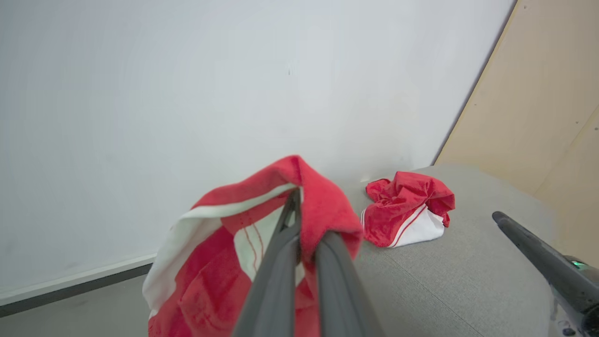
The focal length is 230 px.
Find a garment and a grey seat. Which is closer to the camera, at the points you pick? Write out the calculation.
Garment: at (406, 216), depth ≈ 49.7 cm
Grey seat: at (454, 286), depth ≈ 42.6 cm
Comparison: 42.6 < 49.7
Closer to the camera: grey seat
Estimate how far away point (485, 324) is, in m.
0.377
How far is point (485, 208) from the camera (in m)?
0.676
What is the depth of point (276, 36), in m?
0.544
